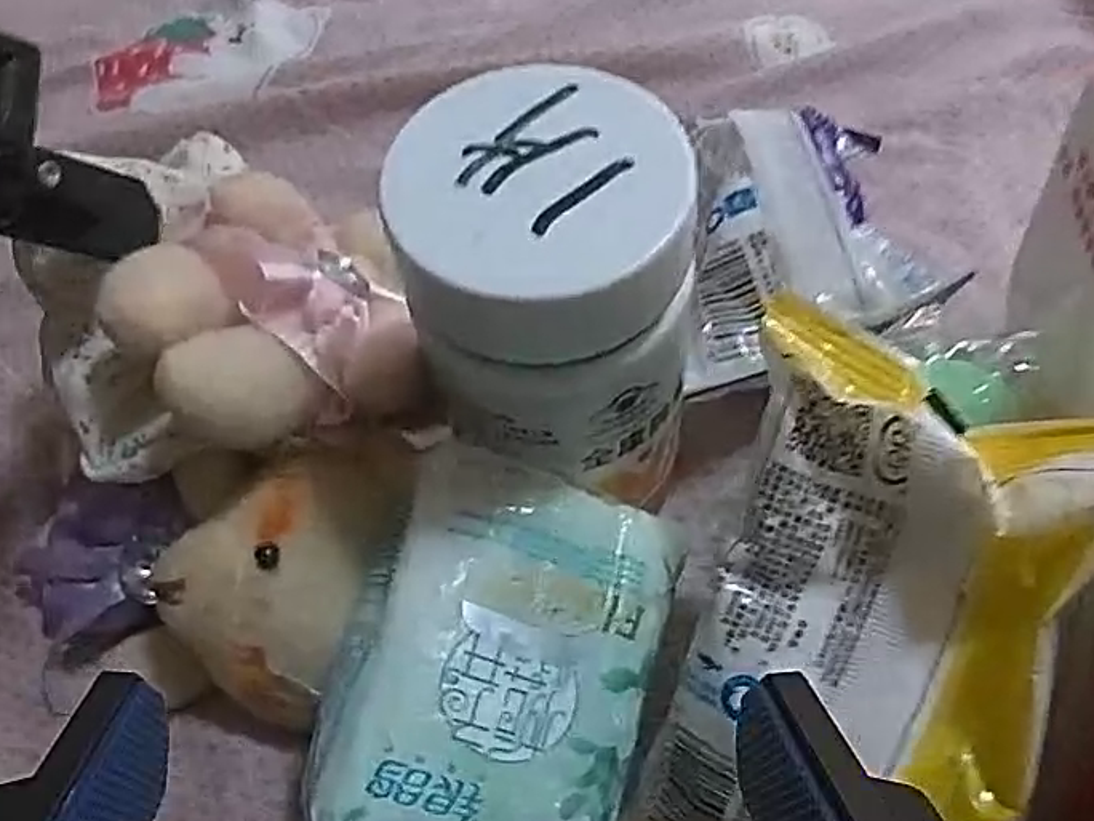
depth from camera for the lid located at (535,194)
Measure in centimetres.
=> 14.3 cm.
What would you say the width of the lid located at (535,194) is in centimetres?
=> 4.6 cm.
